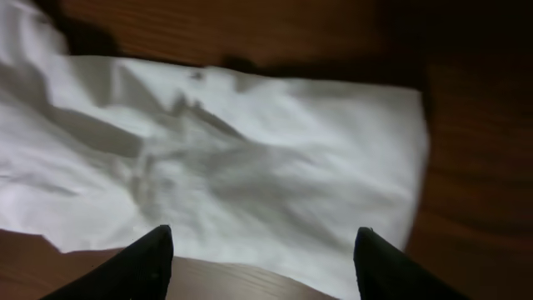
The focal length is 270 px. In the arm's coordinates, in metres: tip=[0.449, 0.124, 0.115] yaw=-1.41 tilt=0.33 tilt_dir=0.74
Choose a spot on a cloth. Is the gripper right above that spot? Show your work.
Cloth: at (267, 162)
Spot straight below the gripper: (291, 175)
Offset right in the picture ≈ -0.018 m
Offset up in the picture ≈ 0.008 m
Picture right, in the arm's axes = (cos(yaw), sin(yaw)) = (cos(-1.41), sin(-1.41)) = (0.160, -0.987)
Picture up, in the arm's axes = (-sin(yaw), cos(yaw)) = (0.987, 0.160)
Move = offset right · picture right + offset up · picture up = -0.018 · (0.160, -0.987) + 0.008 · (0.987, 0.160) = (0.005, 0.019) m
Target = tip + move = (0.449, 0.124) + (0.005, 0.019) = (0.454, 0.143) m
Length of the move = √(0.005² + 0.019²) = 0.01965 m
Lined up (within 0.02 m)? 0.01965 < 0.02, so yes
